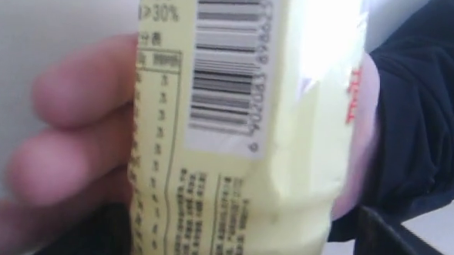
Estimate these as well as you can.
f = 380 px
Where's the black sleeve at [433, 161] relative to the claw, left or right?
right
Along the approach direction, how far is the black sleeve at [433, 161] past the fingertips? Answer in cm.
6.4
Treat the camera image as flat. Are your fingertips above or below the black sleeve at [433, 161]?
below
